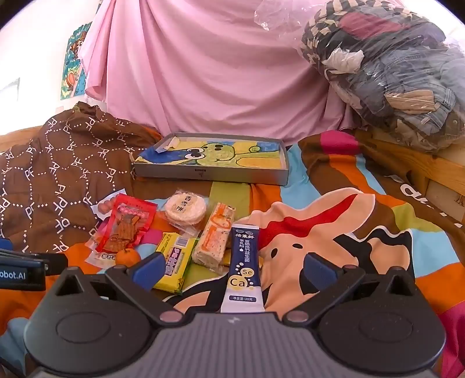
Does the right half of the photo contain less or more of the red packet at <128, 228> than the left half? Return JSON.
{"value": "less"}
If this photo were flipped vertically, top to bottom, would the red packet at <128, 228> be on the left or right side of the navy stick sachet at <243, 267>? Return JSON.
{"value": "left"}
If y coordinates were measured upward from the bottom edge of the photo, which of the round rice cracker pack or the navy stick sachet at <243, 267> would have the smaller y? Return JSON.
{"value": "the navy stick sachet"}
